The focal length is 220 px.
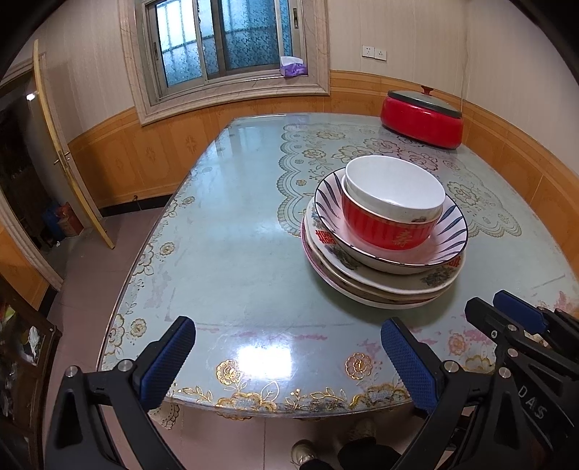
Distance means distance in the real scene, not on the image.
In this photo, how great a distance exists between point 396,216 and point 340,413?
181mm

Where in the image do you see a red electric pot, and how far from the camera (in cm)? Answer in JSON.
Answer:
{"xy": [422, 121], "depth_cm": 51.3}

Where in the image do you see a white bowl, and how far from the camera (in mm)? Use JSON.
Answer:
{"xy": [394, 186], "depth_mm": 205}

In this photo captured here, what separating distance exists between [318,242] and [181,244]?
0.684 ft

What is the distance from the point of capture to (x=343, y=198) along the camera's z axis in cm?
21.8

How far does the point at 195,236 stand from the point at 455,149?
857 millimetres

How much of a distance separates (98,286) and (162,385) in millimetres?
1843

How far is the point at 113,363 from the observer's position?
0.589ft

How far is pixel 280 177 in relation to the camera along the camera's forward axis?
0.41 metres

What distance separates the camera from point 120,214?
1.85m

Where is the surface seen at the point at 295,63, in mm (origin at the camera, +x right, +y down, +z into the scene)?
(48, -1192, 1037)

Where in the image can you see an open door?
(66,158)

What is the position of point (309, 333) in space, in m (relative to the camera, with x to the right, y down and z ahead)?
(0.022, 0.081, 0.210)

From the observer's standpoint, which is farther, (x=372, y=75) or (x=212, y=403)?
(x=372, y=75)

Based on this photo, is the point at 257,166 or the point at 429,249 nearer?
the point at 429,249

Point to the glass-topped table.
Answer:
(235, 224)

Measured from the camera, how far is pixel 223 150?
21.36 inches

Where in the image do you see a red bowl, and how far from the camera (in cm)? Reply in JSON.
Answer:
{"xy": [387, 228], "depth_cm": 19.0}

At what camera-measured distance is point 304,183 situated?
0.39m

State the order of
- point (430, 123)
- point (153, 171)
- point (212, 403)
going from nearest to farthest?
point (212, 403) < point (430, 123) < point (153, 171)

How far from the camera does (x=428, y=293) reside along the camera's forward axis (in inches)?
6.79

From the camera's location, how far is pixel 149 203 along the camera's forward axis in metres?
1.78

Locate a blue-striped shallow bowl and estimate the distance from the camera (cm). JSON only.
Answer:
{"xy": [328, 201], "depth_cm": 24.4}
